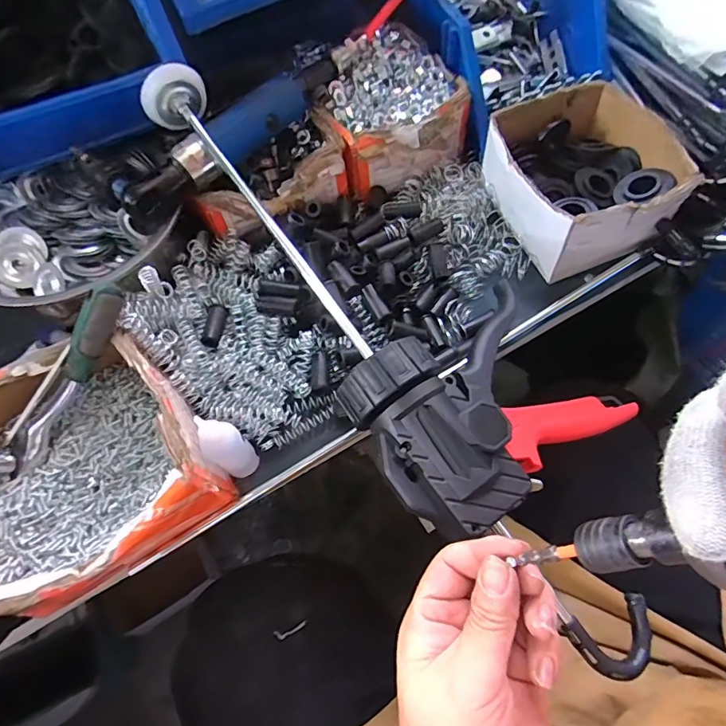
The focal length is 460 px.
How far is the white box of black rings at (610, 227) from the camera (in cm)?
42.3
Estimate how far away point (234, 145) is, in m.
0.370
